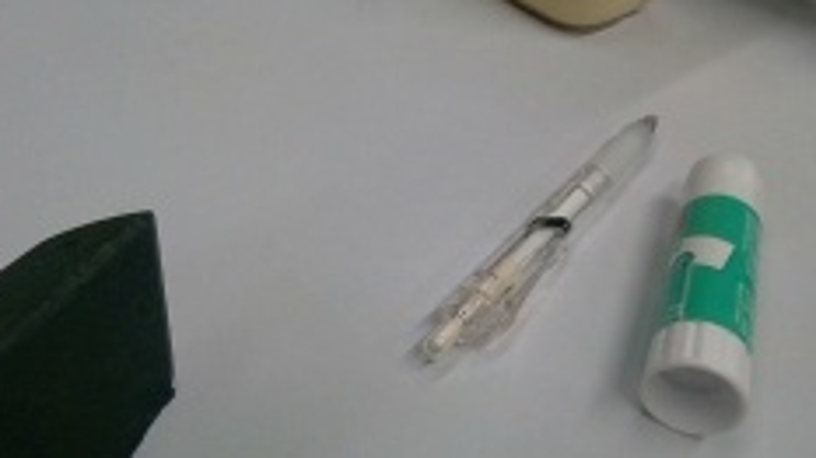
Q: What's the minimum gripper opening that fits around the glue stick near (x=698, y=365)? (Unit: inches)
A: Around 0.8 inches, I'd say.
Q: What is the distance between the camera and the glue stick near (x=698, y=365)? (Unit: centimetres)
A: Its depth is about 17.8 centimetres.
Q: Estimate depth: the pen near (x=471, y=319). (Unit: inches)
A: Roughly 7.7 inches.
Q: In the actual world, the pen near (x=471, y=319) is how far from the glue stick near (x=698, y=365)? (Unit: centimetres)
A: 5.6 centimetres
